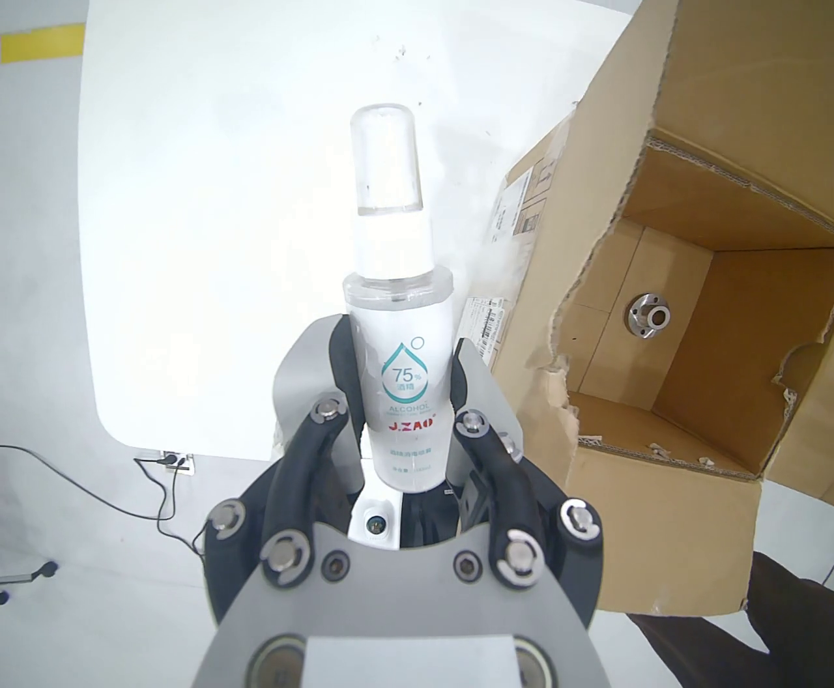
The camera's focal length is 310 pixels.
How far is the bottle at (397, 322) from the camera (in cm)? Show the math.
Real size ≈ 14.1 cm
Endpoints: (395, 105), (400, 490)
Size in the image = √((400 - 395)² + (490 - 105)²) = 385 px
Depth = focal length × real size / size in the image = 310 × 14.1 / 385 = 11.4 cm
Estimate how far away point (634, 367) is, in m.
0.396
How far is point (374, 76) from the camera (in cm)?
32.6
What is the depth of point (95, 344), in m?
0.379
